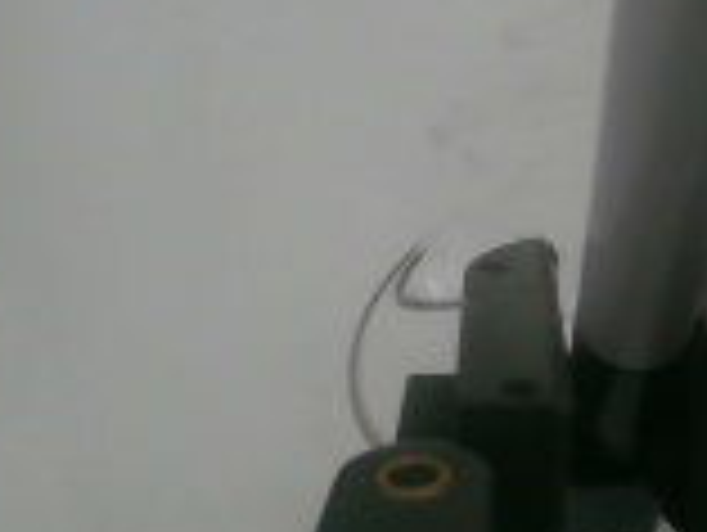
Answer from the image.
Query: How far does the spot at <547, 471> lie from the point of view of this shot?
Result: About 7.7 cm
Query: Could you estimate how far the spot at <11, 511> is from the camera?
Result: About 16.6 cm
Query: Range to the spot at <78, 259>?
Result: About 18.2 cm
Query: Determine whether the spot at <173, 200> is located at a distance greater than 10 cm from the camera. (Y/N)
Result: Y
